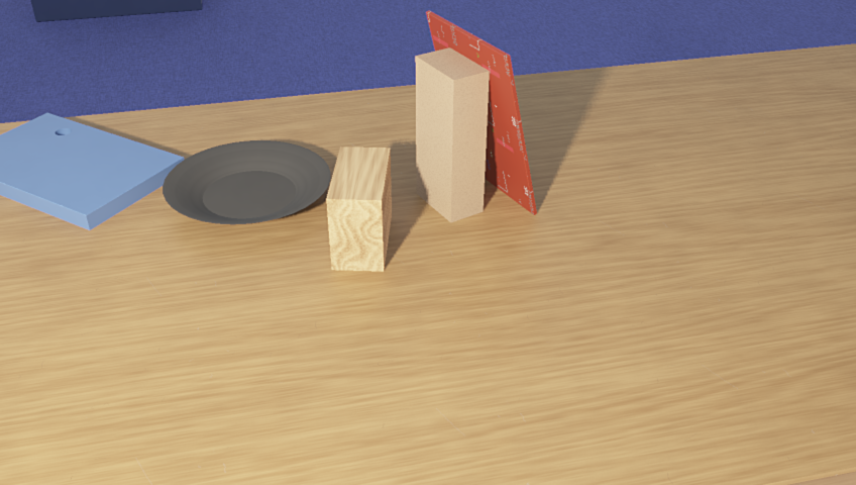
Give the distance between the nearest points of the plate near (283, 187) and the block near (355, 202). 19 millimeters
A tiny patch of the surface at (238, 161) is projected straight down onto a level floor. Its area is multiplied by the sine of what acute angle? 63 degrees
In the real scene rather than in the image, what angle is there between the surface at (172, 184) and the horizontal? 26 degrees
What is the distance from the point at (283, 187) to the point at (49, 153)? 242 millimeters
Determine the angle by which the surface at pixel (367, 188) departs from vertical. 90 degrees
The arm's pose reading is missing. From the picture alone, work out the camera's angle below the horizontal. 34 degrees
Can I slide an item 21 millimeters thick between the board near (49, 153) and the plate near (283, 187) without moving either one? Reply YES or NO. NO
